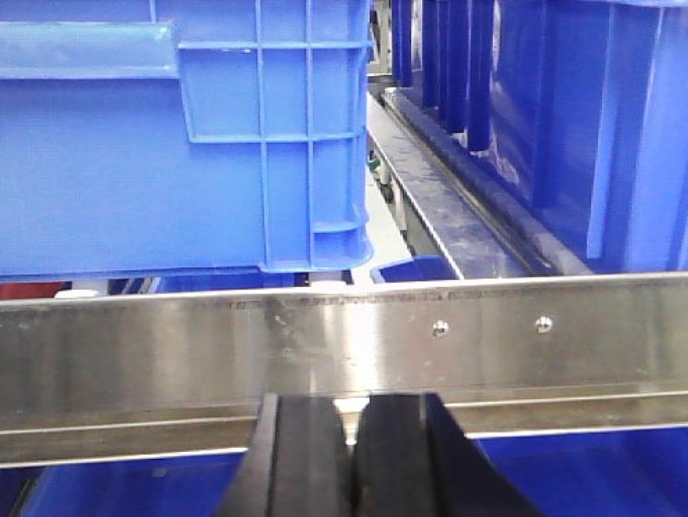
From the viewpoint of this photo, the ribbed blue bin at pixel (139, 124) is 37 cm away.
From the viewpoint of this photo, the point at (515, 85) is 54 cm away.
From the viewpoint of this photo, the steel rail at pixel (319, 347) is 37 cm away.
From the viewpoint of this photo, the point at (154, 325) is 35 cm away.
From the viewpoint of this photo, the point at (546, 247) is 47 cm away.
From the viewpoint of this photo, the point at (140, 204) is 38 cm away.
